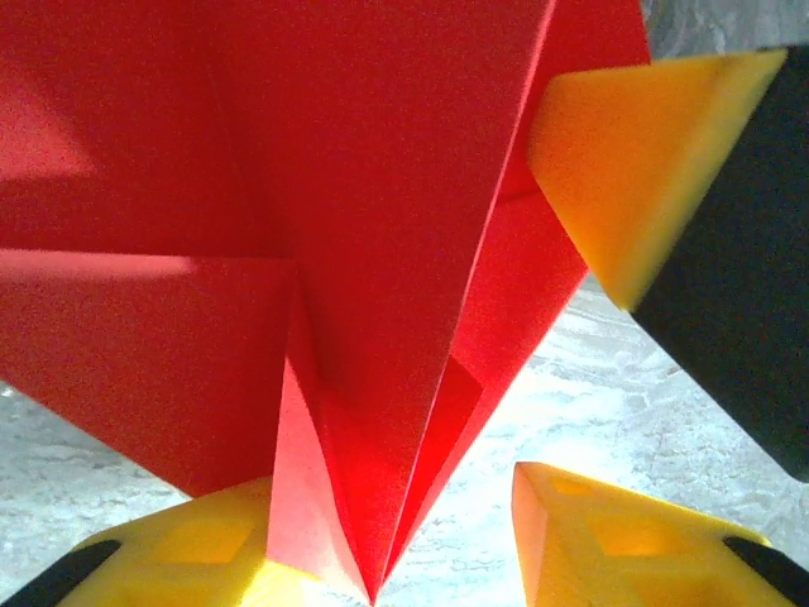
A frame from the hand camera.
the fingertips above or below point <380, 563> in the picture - above
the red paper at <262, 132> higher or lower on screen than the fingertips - higher
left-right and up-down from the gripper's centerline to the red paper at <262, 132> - left 2.2 cm, up 6.4 cm
